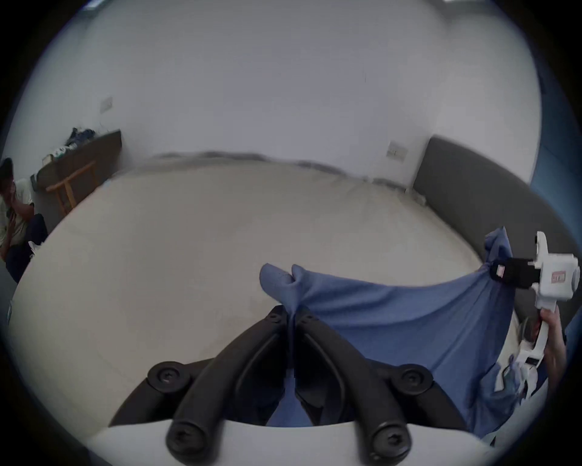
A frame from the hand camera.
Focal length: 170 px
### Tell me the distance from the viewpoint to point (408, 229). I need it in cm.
Maybe 62.1 cm.

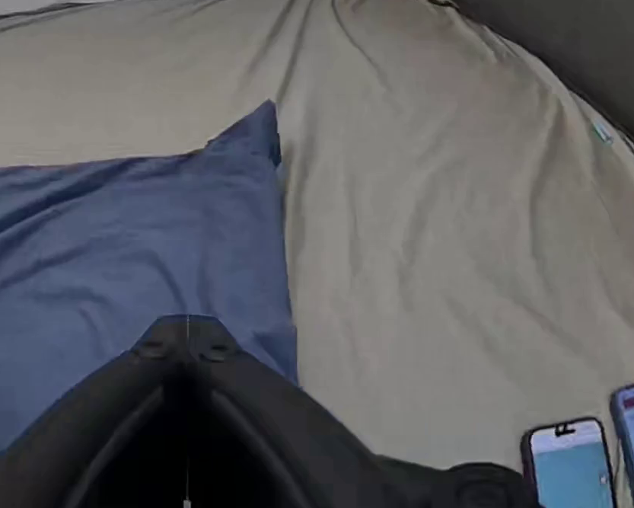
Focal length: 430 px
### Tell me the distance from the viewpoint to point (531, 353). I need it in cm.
Maybe 37.1 cm.

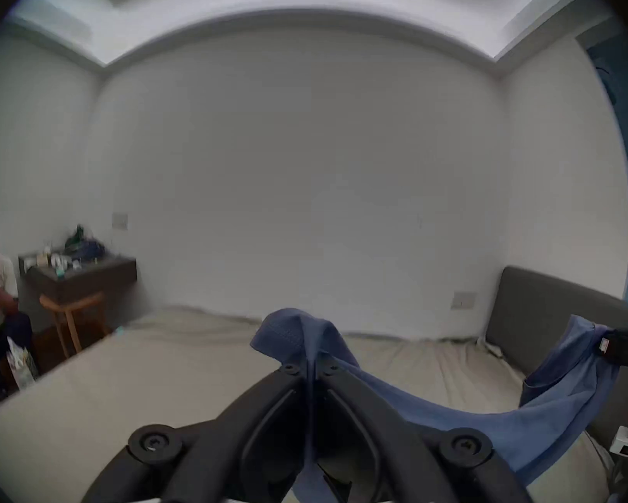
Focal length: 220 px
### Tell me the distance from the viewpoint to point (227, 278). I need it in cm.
Maybe 110.4 cm.

